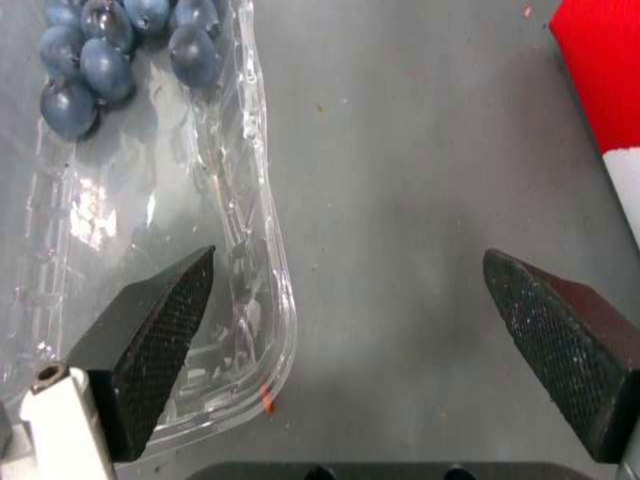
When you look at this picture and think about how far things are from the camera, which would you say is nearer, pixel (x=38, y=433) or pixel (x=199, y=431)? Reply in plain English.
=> Between pixel (x=199, y=431) and pixel (x=38, y=433), the nearer to the camera turns out to be pixel (x=38, y=433).
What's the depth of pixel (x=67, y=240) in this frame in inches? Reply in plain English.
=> From the viewpoint of this photo, pixel (x=67, y=240) is 5.2 in away.
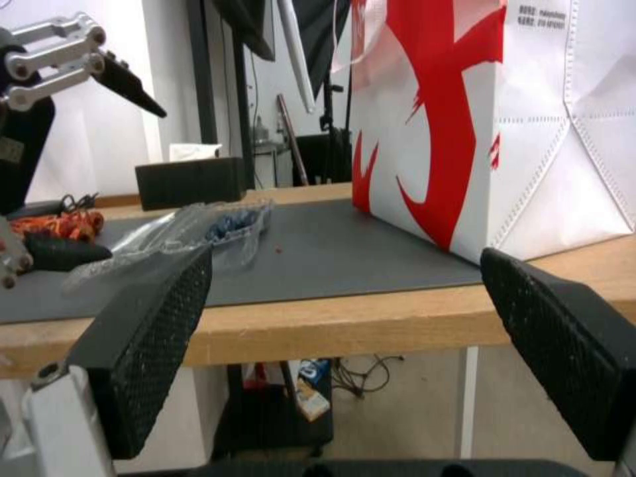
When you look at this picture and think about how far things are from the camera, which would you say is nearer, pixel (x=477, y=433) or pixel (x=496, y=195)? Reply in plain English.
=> Between pixel (x=496, y=195) and pixel (x=477, y=433), the nearer to the camera turns out to be pixel (x=496, y=195).
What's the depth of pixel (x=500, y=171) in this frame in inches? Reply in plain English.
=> From the viewpoint of this photo, pixel (x=500, y=171) is 10.7 in away.
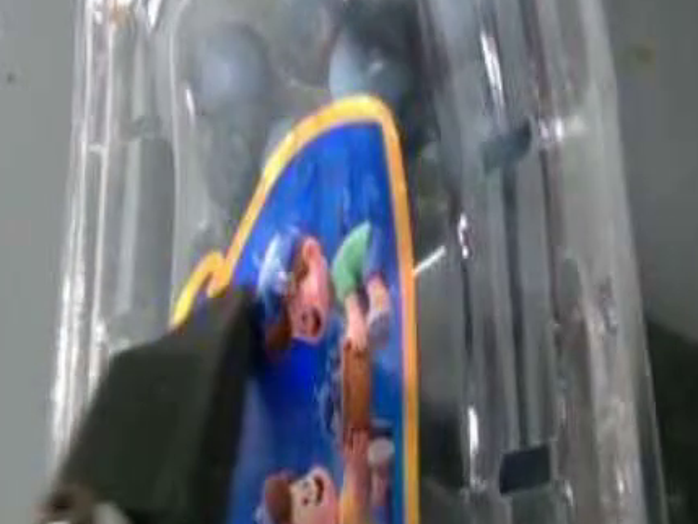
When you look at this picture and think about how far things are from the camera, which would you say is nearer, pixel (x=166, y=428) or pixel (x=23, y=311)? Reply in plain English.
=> Between pixel (x=23, y=311) and pixel (x=166, y=428), the nearer to the camera turns out to be pixel (x=166, y=428).
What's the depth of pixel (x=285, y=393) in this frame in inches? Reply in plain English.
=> From the viewpoint of this photo, pixel (x=285, y=393) is 4.7 in away.
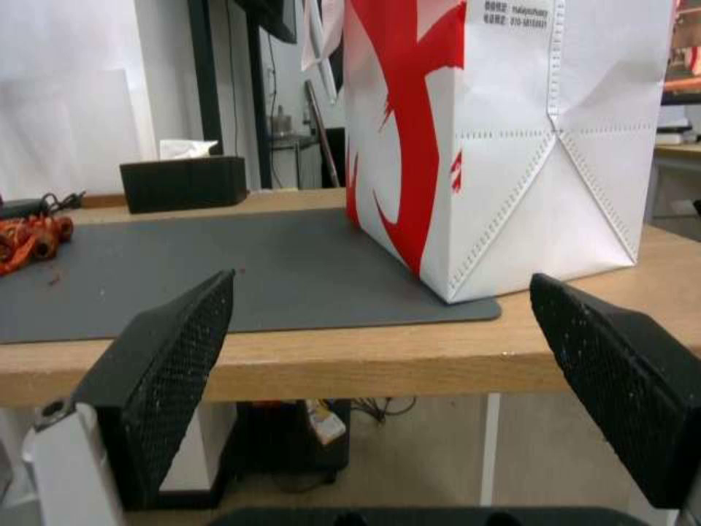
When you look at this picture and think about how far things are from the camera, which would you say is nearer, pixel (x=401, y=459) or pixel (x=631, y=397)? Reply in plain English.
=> Between pixel (x=631, y=397) and pixel (x=401, y=459), the nearer to the camera turns out to be pixel (x=631, y=397).
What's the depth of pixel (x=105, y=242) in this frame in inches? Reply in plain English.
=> From the viewpoint of this photo, pixel (x=105, y=242) is 20.5 in away.
